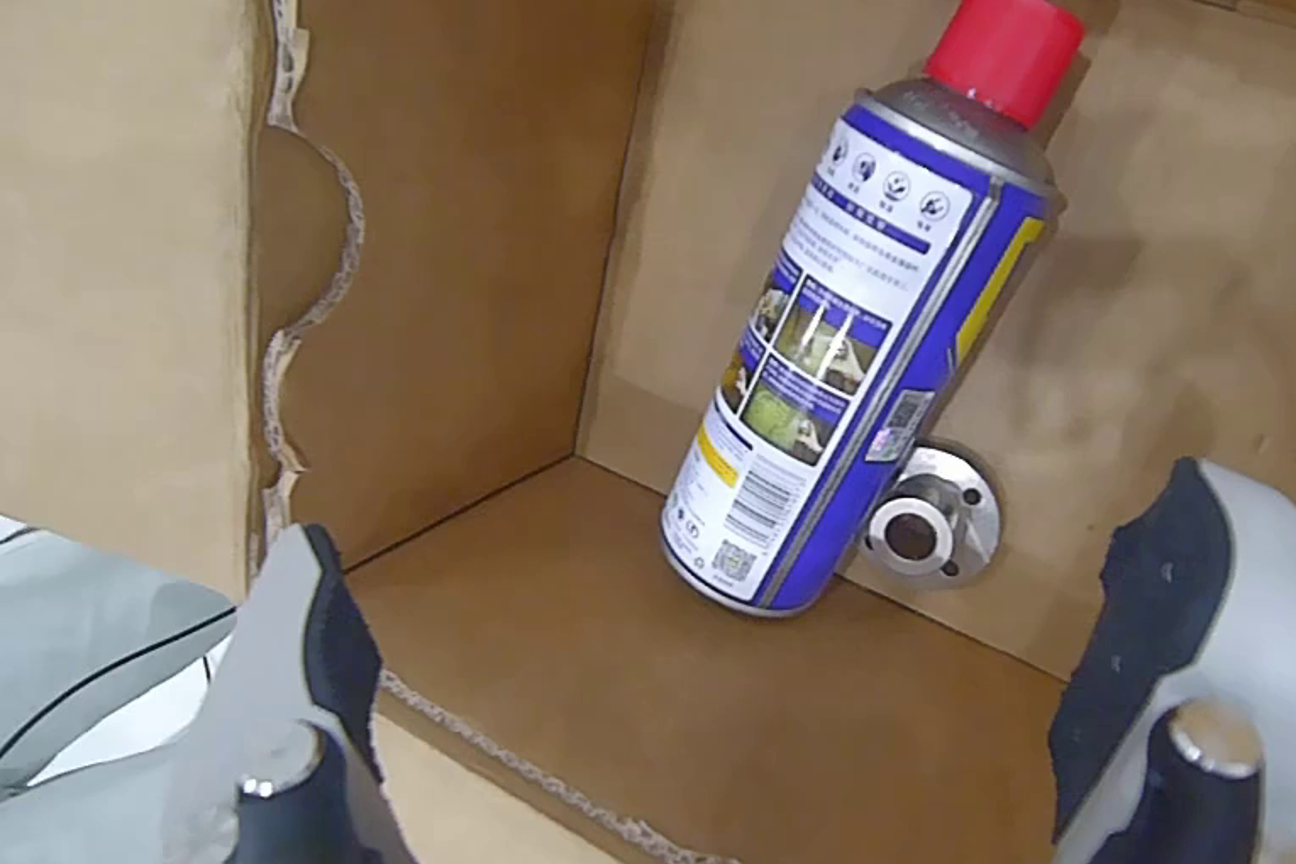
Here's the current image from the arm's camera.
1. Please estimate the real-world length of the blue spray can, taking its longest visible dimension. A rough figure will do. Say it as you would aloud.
twenty centimetres
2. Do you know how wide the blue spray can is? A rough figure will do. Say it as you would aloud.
seven centimetres
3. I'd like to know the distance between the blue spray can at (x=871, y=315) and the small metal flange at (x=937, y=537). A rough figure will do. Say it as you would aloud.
ten centimetres
